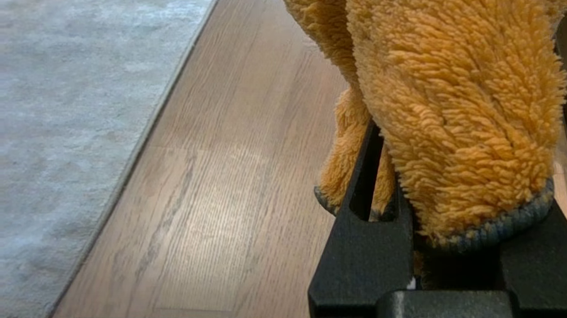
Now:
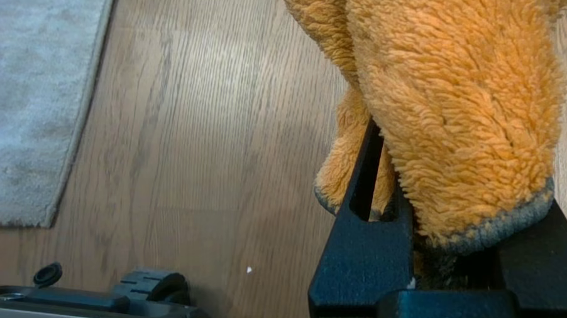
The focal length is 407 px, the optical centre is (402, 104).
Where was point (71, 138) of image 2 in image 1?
[88, 239]
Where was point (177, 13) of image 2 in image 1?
[204, 136]
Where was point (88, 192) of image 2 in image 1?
[90, 291]
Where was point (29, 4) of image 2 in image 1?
[82, 127]
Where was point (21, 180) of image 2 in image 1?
[30, 277]
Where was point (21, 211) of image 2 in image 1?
[21, 308]
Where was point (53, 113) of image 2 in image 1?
[77, 216]
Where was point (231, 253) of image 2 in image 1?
out of view
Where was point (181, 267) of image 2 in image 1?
out of view
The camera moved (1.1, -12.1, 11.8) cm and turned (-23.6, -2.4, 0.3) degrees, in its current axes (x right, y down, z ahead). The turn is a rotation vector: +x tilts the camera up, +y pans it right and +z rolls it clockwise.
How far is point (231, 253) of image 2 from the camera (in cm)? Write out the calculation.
Same point in image 1: out of view, so can't triangulate
Depth ≈ 61.7 cm
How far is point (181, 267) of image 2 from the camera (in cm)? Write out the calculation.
Same point in image 1: out of view, so can't triangulate
Depth ≈ 61.1 cm
